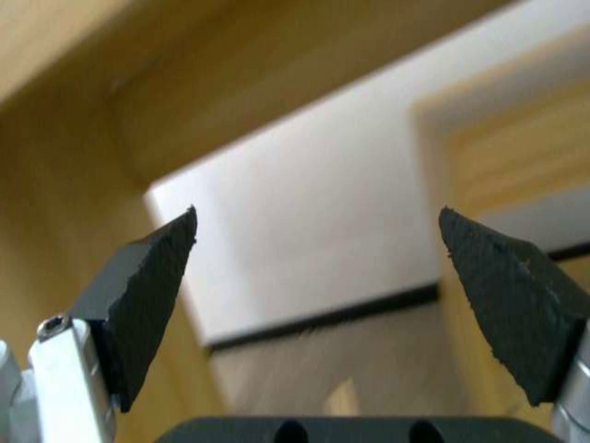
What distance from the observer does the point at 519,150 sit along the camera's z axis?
0.37m

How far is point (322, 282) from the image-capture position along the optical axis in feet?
3.30

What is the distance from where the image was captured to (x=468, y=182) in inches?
15.34

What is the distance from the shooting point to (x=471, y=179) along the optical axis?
0.39 m

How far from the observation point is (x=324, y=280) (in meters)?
1.00

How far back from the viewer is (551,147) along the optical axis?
359 millimetres

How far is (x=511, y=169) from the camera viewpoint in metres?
0.37

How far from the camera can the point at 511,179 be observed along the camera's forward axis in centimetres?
37.8

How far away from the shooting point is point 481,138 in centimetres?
37.5
